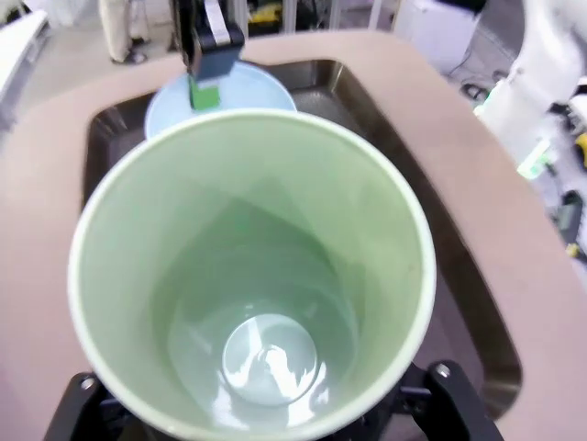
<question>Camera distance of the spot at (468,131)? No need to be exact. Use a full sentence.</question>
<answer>The spot at (468,131) sits 35 cm from the camera.</answer>
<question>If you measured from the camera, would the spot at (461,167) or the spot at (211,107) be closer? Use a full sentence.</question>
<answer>In the comparison between the spot at (461,167) and the spot at (211,107), the closer to the camera is the spot at (211,107).</answer>
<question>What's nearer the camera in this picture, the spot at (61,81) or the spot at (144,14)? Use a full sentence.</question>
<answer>Of the spot at (61,81) and the spot at (144,14), the camera is closer to the spot at (61,81).</answer>
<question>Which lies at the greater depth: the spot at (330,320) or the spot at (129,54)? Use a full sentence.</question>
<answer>Of the pair the spot at (330,320) and the spot at (129,54), the one farther out is the spot at (129,54).</answer>
